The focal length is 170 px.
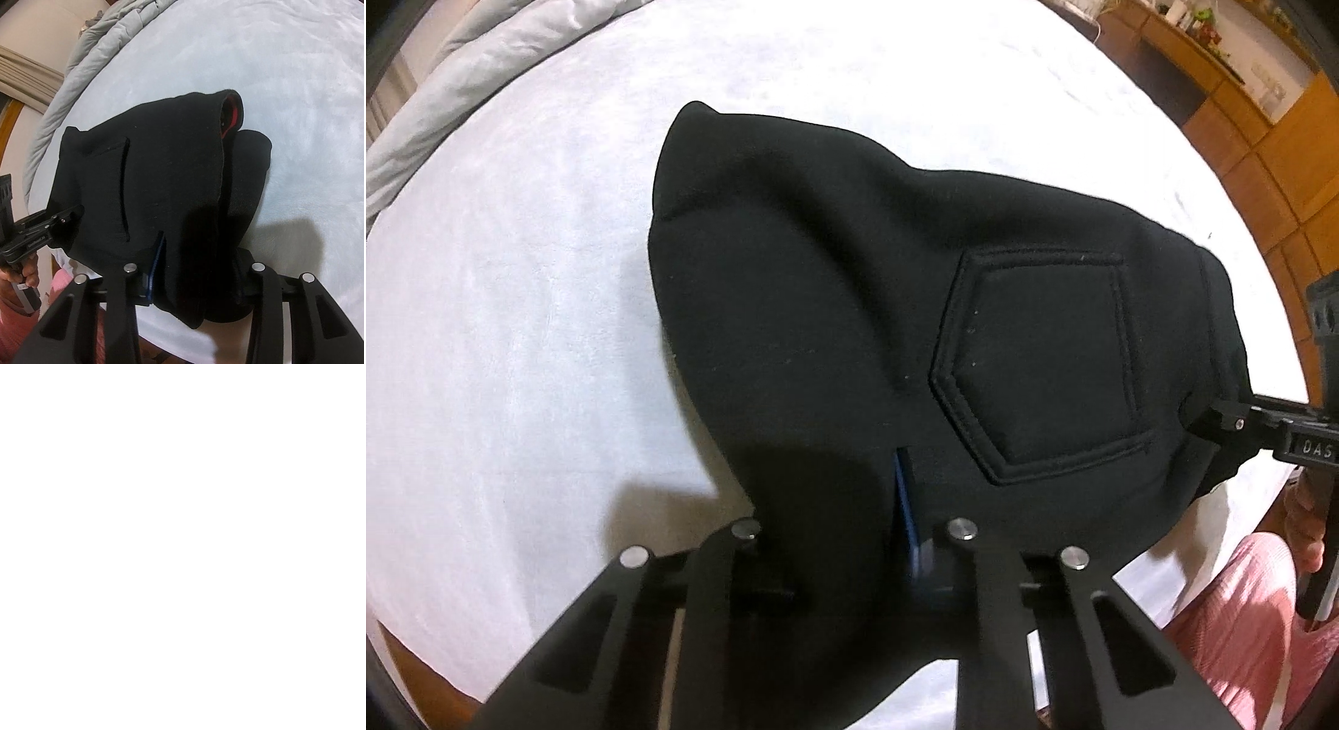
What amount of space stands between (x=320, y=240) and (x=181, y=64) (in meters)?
0.325

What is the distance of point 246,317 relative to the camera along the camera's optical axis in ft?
0.334

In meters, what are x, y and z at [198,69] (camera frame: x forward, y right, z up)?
(0.227, 0.023, 0.178)

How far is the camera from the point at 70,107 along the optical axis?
639mm

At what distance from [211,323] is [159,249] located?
100mm

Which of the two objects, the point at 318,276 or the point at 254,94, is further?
the point at 254,94

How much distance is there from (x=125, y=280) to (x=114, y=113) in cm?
35.6

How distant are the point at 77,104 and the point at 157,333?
0.804 meters

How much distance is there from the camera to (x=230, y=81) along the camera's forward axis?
182 millimetres

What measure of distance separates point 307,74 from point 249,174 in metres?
0.150

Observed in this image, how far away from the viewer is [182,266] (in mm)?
89

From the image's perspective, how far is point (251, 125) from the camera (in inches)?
5.91

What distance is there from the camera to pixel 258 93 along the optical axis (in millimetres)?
155

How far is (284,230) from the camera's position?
0.109 metres

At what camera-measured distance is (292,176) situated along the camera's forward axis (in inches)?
4.59

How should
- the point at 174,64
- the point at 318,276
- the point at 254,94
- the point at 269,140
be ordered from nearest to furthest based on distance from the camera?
the point at 318,276 → the point at 269,140 → the point at 254,94 → the point at 174,64

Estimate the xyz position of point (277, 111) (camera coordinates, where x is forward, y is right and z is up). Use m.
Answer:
(0.138, 0.091, 0.071)

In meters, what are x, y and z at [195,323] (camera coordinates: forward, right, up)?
(0.078, 0.006, -0.085)

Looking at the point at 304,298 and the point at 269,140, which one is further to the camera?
the point at 269,140

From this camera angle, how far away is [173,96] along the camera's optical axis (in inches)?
9.22

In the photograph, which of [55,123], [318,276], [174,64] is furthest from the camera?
[55,123]

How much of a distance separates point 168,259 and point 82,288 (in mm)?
53

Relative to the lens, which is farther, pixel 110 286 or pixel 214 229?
pixel 214 229
